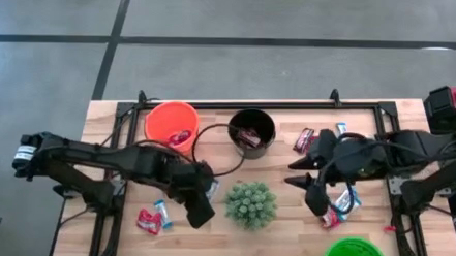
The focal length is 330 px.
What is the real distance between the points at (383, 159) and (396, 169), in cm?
2.7
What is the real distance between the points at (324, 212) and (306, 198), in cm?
4.6
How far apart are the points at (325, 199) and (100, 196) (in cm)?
60.3
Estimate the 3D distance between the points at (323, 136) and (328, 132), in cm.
8.6
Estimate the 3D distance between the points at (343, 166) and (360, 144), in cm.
8.4
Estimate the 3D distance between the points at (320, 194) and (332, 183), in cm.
6.6
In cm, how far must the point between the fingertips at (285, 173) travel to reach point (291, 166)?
2.0
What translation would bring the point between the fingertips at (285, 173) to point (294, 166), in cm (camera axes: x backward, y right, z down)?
-0.1, 1.8, -1.6
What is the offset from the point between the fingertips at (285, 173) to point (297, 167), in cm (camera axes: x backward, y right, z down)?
-0.2, 2.5, -1.3
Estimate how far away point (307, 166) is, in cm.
71.4
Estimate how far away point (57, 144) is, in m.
0.643
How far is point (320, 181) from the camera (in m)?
0.646
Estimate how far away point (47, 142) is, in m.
0.639
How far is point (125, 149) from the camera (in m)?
0.658
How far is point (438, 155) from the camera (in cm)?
56.5
